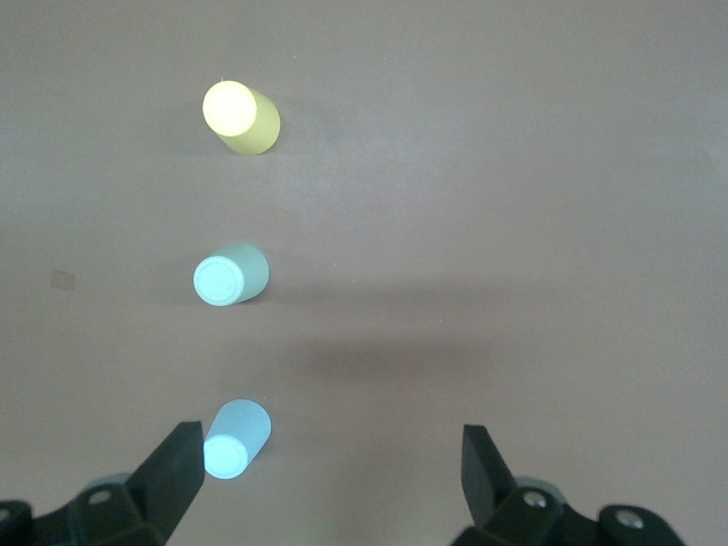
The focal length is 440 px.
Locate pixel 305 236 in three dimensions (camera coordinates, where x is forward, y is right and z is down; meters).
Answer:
(0.558, -0.078, -0.049)

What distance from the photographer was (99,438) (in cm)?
59.8

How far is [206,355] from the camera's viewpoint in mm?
582

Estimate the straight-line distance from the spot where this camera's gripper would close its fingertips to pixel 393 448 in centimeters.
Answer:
47.3

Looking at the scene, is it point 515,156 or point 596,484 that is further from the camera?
point 596,484

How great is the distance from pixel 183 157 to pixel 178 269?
5.54 inches

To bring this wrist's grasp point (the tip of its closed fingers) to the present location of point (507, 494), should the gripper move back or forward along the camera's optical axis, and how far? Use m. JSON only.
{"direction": "back", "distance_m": 0.052}

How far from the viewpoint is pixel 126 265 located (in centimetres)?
56.4

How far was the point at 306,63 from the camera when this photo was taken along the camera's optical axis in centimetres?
52.8

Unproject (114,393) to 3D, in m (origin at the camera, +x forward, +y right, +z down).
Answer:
(0.589, -0.341, 0.160)

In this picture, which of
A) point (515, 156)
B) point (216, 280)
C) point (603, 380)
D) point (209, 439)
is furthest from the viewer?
point (603, 380)

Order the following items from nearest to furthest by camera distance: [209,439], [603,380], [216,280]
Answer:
1. [216,280]
2. [209,439]
3. [603,380]

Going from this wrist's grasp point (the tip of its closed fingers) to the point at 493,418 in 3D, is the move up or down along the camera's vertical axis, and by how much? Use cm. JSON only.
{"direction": "down", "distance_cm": 13.4}

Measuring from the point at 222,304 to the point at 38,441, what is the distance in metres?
0.368

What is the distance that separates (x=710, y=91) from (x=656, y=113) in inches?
2.64

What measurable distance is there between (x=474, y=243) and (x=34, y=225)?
56.2 centimetres

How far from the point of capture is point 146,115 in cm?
53.7

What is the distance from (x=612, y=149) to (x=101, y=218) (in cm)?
64.8

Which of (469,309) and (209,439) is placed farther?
(469,309)

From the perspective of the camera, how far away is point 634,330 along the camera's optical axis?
22.65 inches

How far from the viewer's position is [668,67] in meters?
0.528

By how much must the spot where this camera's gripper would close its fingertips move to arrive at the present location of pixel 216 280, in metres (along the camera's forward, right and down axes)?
(0.316, -0.153, -0.054)

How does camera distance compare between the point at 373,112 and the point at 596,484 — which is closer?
the point at 373,112

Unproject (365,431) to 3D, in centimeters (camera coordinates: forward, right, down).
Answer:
(59.6, -0.2, 21.3)

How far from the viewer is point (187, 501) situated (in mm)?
134

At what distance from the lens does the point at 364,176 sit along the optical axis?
547 mm

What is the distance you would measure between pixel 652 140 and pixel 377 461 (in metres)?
0.546
